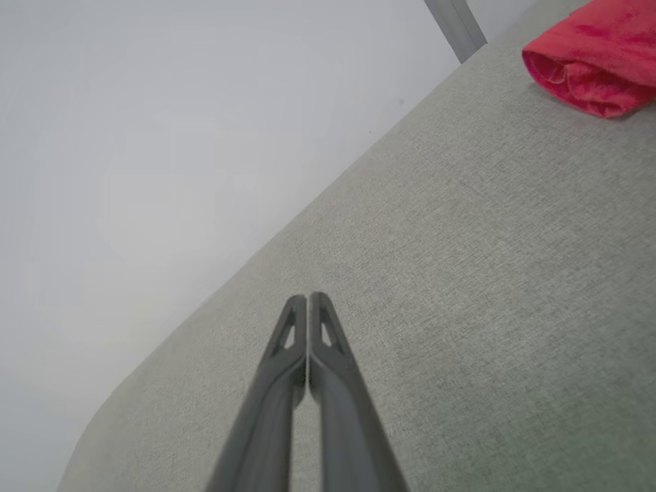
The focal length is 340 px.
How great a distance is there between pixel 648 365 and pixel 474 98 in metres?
0.24

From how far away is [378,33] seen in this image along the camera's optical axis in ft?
1.54

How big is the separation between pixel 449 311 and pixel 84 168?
492 mm

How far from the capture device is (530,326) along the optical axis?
16.0cm

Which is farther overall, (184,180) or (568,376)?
(184,180)

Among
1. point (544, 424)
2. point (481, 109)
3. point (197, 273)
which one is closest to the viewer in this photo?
point (544, 424)

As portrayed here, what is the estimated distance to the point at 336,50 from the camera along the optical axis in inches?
18.20

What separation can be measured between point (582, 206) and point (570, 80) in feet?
0.27

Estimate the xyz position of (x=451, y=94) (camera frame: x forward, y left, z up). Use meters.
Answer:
(0.335, -0.119, 0.147)

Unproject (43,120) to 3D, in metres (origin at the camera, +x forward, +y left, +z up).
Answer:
(0.396, 0.366, 0.162)

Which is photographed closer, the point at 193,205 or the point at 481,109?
the point at 481,109

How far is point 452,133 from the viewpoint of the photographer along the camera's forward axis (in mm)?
286

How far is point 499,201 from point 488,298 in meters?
0.07

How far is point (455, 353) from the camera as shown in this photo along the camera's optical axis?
175 millimetres

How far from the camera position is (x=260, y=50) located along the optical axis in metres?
0.44

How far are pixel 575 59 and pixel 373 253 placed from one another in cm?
16.5

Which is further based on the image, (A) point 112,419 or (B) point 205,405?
(A) point 112,419

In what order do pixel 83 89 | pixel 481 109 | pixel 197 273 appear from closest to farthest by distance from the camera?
pixel 481 109, pixel 83 89, pixel 197 273

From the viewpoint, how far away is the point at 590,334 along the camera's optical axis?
0.473 ft

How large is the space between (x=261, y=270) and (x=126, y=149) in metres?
0.26

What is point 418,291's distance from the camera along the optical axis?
0.691 feet

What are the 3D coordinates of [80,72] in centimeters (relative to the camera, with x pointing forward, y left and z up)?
(38.6, 30.7, 21.6)

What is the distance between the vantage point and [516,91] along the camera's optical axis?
265mm
